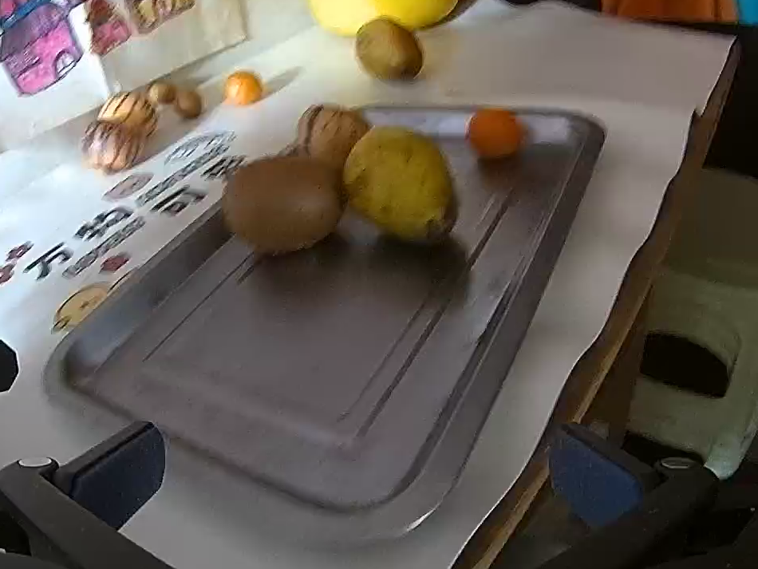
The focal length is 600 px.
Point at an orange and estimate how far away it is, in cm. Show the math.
Location: (498, 136)
Endpoints: (467, 134), (524, 134)
Size in the image = 524 - 467 = 57 px
Physical size: about 3.3 cm
Depth = focal length * physical size / size in the image = 600 * 3.3 / 57 = 34.7 cm
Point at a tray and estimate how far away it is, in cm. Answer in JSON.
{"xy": [342, 373], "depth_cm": 23.4}
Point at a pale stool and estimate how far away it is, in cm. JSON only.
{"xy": [724, 286], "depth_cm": 60.2}
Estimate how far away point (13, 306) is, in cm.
32.8
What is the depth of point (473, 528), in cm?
17.1
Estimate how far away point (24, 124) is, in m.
0.45
